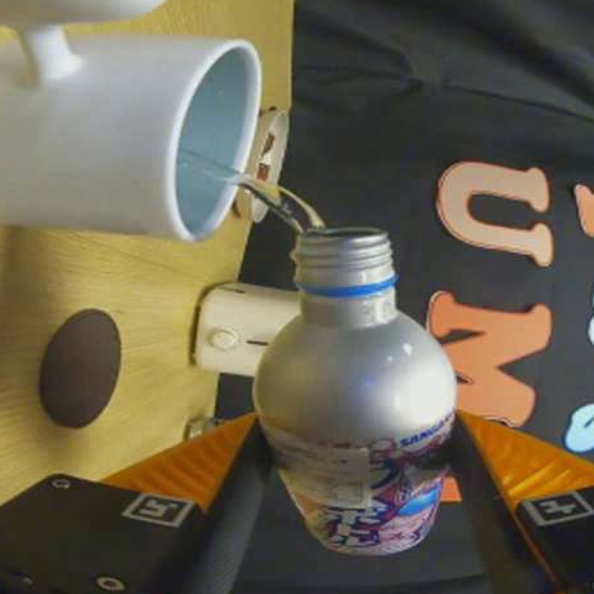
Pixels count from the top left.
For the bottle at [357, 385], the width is 6.0 cm.
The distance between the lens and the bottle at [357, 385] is 10.8 cm.
